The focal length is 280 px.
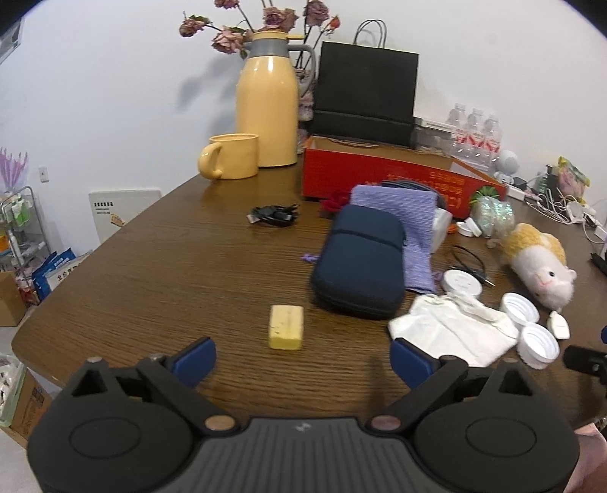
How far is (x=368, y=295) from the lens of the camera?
7.66 inches

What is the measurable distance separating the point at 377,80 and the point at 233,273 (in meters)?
0.633

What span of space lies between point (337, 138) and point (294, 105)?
17.8cm

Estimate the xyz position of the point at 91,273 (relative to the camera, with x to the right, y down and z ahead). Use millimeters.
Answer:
(-220, 0, 231)

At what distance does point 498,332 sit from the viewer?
187 mm

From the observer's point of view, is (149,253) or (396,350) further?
(149,253)

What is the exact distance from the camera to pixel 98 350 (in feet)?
0.519

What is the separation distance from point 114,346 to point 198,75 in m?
0.875

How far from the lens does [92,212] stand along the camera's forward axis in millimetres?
990

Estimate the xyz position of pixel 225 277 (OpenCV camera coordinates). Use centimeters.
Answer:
(-6.9, 0.3, 24.1)

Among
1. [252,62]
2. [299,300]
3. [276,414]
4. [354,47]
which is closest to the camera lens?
[276,414]

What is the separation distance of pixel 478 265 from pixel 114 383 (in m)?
0.346

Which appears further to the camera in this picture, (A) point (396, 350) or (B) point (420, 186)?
(B) point (420, 186)

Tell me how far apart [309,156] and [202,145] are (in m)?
0.615

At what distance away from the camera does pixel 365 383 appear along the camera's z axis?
0.526 ft

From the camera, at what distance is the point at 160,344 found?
0.173 metres

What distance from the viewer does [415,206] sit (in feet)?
0.924

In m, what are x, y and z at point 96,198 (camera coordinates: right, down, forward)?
(-0.900, -0.327, 0.947)

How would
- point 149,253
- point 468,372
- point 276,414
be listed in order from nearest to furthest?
point 468,372, point 276,414, point 149,253

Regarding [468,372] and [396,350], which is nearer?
[468,372]

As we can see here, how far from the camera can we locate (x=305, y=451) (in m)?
0.051

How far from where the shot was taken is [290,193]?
43.2cm

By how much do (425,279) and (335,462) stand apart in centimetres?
22.3
